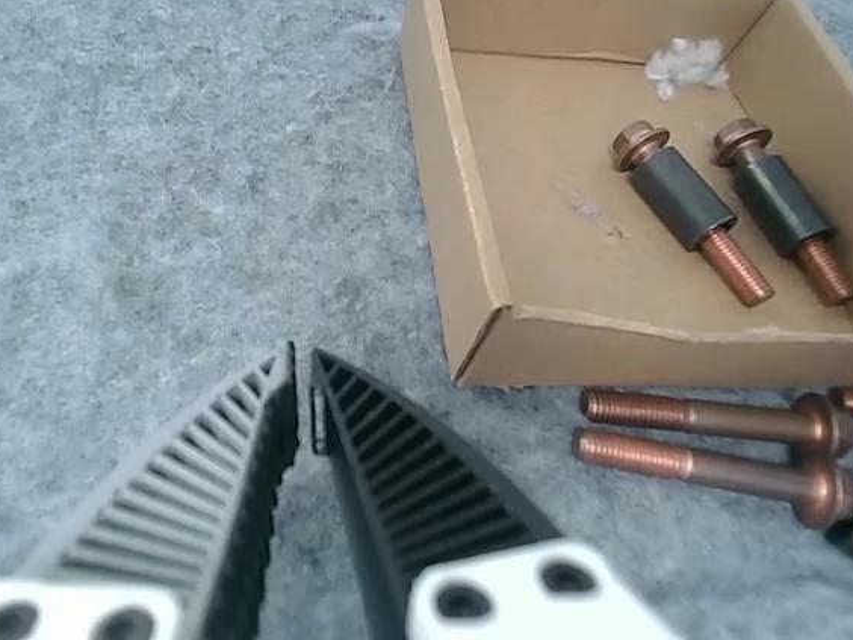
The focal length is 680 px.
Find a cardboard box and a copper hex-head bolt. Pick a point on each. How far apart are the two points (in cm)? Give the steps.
Cardboard box: at (567, 288), depth ≈ 22.2 cm
Copper hex-head bolt: at (699, 220), depth ≈ 22.9 cm
Difference across the image ≈ 5.1 cm
Depth difference = 22.9 - 22.2 = 0.7 cm
Straight-line distance = √(difference across the image² + depth difference²) = √(5.1² + 0.7²) = 5.1 cm
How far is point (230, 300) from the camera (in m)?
0.206
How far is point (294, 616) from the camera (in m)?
0.161
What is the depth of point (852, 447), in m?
0.193
